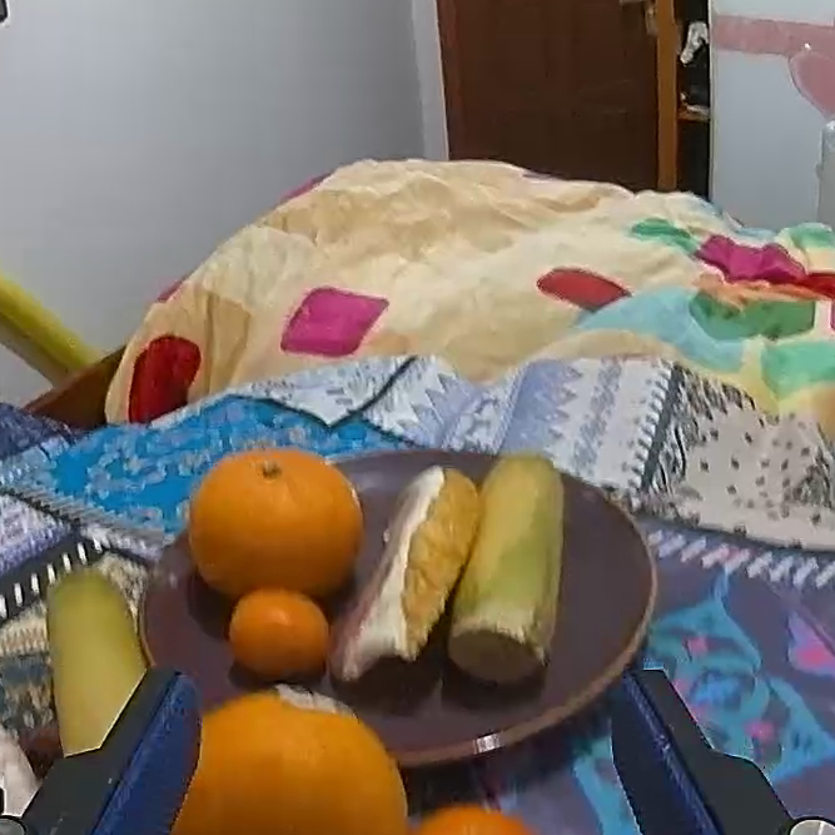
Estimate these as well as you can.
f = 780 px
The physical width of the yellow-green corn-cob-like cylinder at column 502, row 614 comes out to 31 mm.
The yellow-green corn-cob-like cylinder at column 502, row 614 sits 234 mm from the camera.
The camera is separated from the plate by 242 mm.
